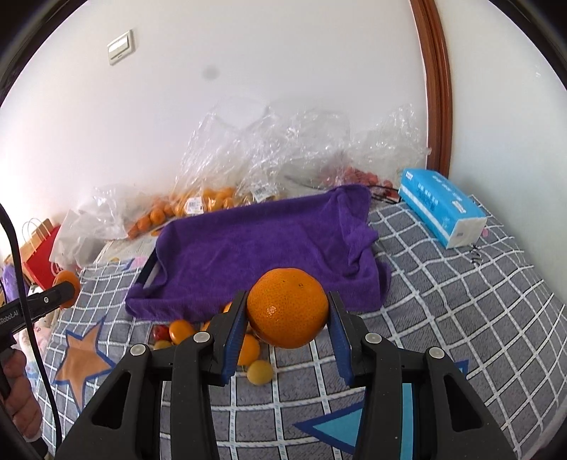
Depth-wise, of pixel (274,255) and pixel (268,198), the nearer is pixel (274,255).
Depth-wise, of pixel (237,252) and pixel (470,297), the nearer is pixel (470,297).
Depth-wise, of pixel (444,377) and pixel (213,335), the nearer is pixel (444,377).
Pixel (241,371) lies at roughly 0.188m from the camera.
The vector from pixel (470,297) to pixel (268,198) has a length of 0.381m.
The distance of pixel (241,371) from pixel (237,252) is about 0.187m.
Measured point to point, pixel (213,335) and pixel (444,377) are 0.088m apart.
